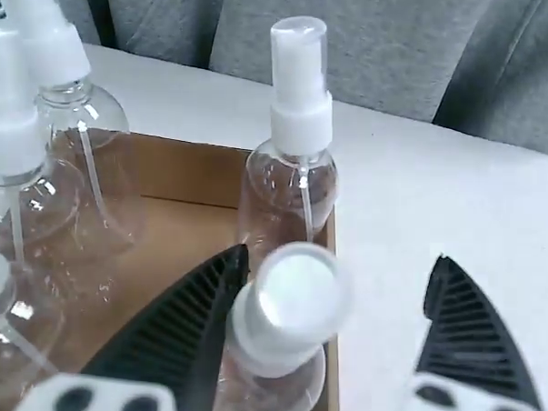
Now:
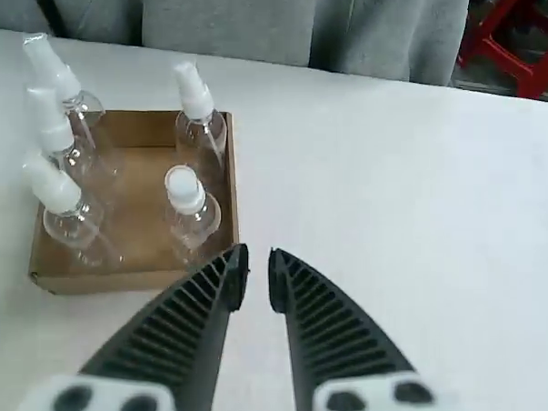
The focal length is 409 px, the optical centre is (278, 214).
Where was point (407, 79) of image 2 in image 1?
out of view
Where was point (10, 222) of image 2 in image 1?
out of view
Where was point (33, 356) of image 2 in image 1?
out of view
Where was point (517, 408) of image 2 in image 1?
out of view
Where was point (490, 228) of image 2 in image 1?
out of view
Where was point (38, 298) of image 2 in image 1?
out of view
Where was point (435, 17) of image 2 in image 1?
out of view
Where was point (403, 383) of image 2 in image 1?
on the gripper
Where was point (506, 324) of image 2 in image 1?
out of view
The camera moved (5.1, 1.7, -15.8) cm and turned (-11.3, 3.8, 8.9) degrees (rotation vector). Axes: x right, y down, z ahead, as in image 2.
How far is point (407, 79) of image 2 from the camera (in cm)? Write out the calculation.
Match in image 1: out of view, so can't triangulate
Depth by eye ≈ 50.9 cm
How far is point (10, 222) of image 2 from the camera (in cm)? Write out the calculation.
Match in image 1: out of view, so can't triangulate
Depth by eye ≈ 37.9 cm
